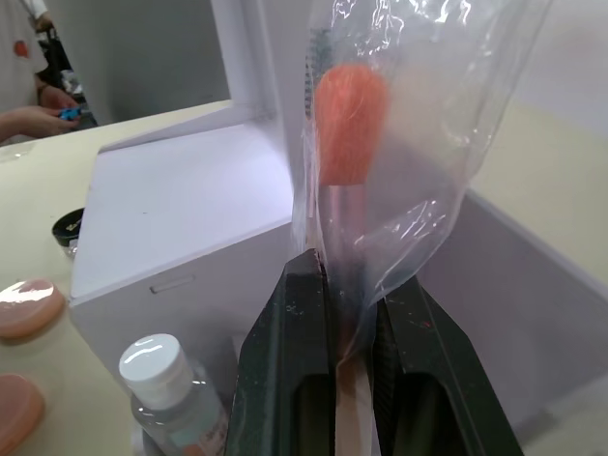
### Tell me the distance between the camera and point 148,418. Use millimetres.
147 mm

### What depth does the camera see point 18,24 at, in millimetres?
923 mm

### Tell me how far into the scene point 220,304 sits, measured from the camera. Use millimetres.
179 mm

### Work out how far point 372,347 is from the camera's viewpoint. Use millimetres.
70 mm

